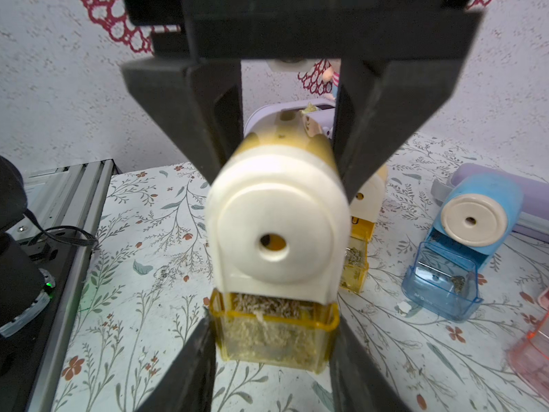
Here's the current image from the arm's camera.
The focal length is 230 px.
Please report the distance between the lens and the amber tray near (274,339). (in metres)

0.091 m

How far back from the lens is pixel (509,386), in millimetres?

173 mm

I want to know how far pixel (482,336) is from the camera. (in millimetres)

200 mm

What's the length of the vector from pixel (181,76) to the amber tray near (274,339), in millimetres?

90 mm

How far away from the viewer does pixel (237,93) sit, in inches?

4.2 in

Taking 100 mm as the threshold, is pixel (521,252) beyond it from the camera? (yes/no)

yes

